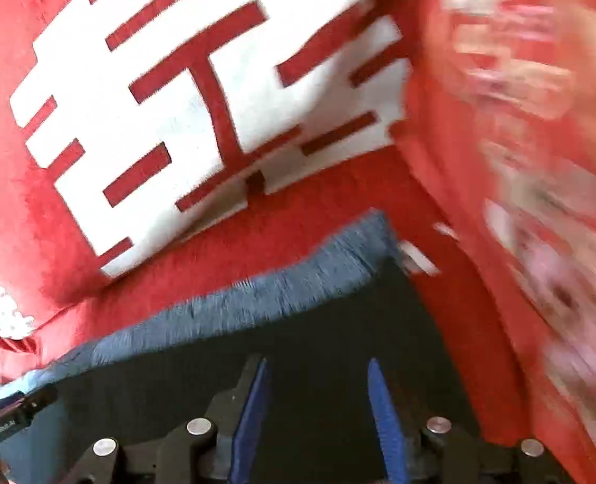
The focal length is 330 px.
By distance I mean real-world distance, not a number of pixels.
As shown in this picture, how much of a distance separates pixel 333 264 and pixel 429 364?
81 millimetres

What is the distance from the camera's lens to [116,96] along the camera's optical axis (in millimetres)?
189

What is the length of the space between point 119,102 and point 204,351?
184 millimetres

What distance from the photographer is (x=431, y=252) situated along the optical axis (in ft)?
0.61

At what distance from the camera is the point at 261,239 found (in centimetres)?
25.4

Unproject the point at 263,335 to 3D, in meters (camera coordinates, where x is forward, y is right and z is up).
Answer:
(0.187, -0.021, -0.055)

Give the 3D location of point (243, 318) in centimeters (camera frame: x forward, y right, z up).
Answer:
(19.7, -3.4, -4.7)

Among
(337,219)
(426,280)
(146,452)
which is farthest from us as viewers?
(337,219)

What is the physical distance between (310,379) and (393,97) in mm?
217

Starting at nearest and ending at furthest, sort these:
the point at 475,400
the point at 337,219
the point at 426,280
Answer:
the point at 475,400 < the point at 426,280 < the point at 337,219

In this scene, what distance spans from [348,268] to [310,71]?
0.427ft

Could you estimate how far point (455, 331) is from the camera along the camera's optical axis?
0.509 feet

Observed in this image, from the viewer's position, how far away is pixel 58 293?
28.6 cm

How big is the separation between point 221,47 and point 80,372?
0.953ft

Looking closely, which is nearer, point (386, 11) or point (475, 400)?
point (475, 400)

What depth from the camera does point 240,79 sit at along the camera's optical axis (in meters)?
0.19

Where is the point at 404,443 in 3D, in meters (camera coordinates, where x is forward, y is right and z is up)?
(0.064, 0.025, -0.048)

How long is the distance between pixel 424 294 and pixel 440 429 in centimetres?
11.4

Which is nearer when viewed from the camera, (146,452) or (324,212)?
(146,452)

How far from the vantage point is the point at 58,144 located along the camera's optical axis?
0.20 metres

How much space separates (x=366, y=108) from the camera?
0.24 m

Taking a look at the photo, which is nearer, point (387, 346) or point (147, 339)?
point (387, 346)

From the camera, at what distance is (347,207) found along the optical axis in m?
0.23
